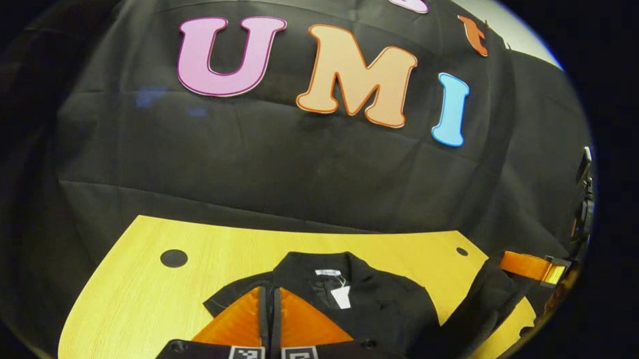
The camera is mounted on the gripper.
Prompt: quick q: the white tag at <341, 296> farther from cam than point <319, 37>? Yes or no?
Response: No.

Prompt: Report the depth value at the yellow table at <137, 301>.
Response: Approx. 170 millimetres.

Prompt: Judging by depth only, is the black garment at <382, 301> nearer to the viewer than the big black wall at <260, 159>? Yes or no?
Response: Yes.

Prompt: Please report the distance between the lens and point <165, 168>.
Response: Approx. 479 millimetres.

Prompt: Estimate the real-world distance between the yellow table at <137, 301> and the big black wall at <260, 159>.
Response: Approx. 459 millimetres.

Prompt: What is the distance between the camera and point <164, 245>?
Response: Approx. 305 millimetres.

